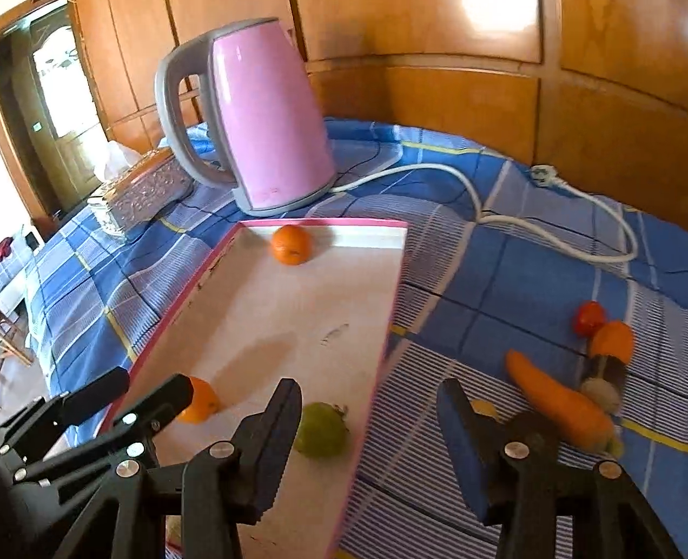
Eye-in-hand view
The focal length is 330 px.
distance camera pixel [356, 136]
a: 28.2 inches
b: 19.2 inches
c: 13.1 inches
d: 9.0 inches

b

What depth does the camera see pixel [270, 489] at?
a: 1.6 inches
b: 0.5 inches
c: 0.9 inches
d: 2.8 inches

d

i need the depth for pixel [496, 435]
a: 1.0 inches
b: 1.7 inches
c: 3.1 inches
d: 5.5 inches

c

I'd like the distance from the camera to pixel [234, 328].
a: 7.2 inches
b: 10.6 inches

b

